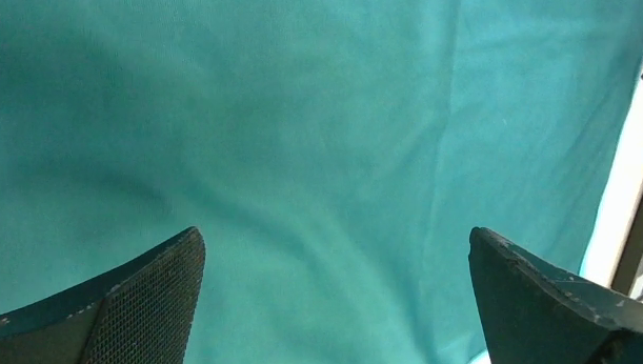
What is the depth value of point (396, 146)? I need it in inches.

8.7 inches

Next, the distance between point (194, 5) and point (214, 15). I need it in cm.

0.7 centimeters

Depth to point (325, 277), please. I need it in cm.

22.4 centimeters

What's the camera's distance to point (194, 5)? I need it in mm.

145 millimeters

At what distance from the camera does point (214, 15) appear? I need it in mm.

150 millimeters

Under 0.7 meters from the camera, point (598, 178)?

Yes

